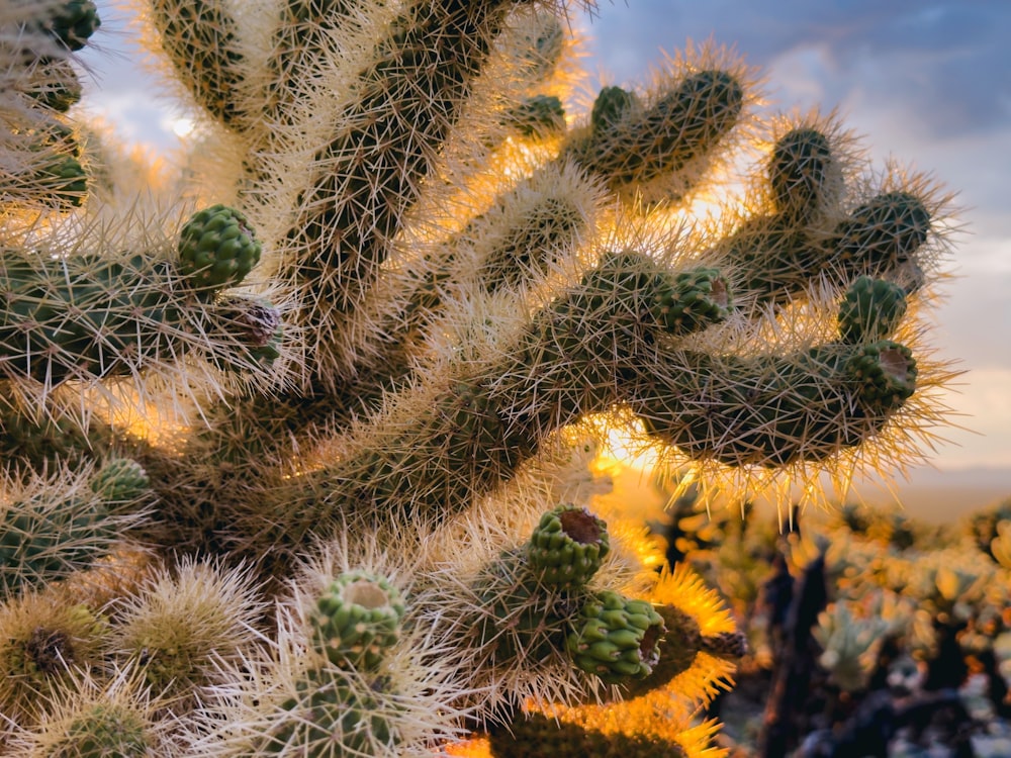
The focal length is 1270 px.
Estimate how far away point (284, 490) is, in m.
0.461
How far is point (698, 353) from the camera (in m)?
0.404
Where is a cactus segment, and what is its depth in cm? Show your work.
Position in the image: (523, 390)
Edge pixels: (316, 505), (711, 272)
Size in the image = sqrt((711 - 316)**2 + (505 - 272)**2) = 459 px
Physical size ~ 15.0 cm
Depth = focal length * physical size / size in the image = 1270 * 15.0 / 459 = 41.5 cm
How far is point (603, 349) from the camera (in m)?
0.401
